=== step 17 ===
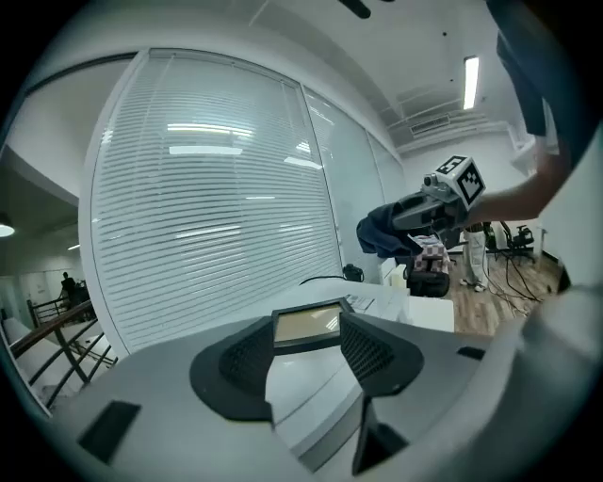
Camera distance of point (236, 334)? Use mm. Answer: The camera is separated from point (236, 334) by 60 millimeters.
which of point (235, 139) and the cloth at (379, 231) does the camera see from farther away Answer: Ranking point (235, 139) and the cloth at (379, 231) by depth, the farther comes out as point (235, 139).
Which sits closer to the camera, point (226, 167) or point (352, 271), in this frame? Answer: Looking at point (226, 167) and point (352, 271), the camera sits closer to point (226, 167).
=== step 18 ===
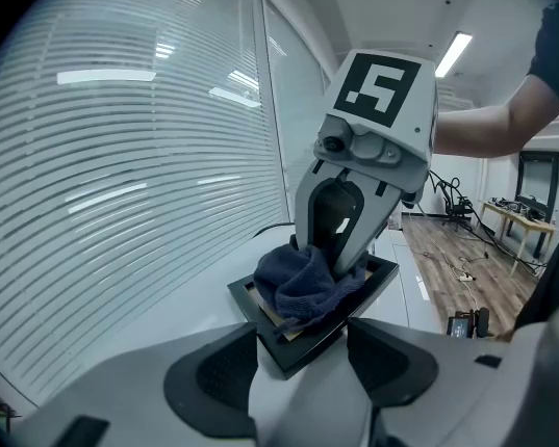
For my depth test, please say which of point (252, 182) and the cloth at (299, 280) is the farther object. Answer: Of the two, point (252, 182) and the cloth at (299, 280), the farther is point (252, 182).
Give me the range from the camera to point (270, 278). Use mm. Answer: The depth of point (270, 278) is 126 millimeters.
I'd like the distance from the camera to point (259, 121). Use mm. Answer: Point (259, 121) appears at a camera distance of 646 millimeters.
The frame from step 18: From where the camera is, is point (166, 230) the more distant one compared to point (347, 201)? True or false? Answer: True.
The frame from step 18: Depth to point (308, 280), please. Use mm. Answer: The z-distance from the camera to point (308, 280) is 113 millimeters.
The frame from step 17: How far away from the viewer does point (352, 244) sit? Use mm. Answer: The camera is separated from point (352, 244) by 1021 millimeters.
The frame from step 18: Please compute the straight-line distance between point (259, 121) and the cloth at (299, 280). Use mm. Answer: Taking depth into account, point (259, 121) and the cloth at (299, 280) are 740 millimeters apart.
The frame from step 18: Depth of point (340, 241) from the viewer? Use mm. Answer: From the lens, point (340, 241) is about 130 millimeters away.
